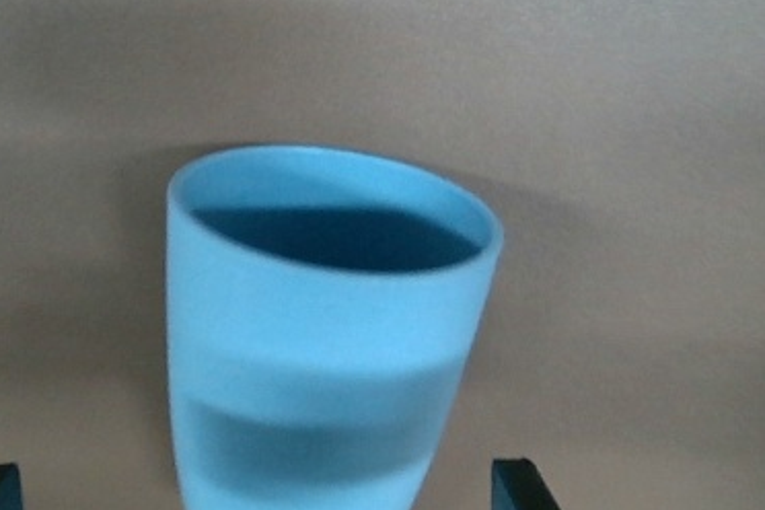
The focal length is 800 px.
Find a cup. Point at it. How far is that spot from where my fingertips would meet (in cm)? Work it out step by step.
Where the fingertips would meet: pixel (259, 478), depth ≈ 16.4 cm
Cup: pixel (303, 432), depth ≈ 18.0 cm
Ahead = object depth − fingertip depth = 18.0 − 16.4 = 1.6 cm
Right of the fingertips ≈ 0.9 cm
Down from the fingertips ≈ -0.4 cm
Total distance = √(ahead² + right² + down²) = √(1.6² + 0.9² + (-0.4)²) = 1.9 cm
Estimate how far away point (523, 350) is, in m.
0.237
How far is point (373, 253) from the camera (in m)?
0.228
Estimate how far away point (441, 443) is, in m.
0.247
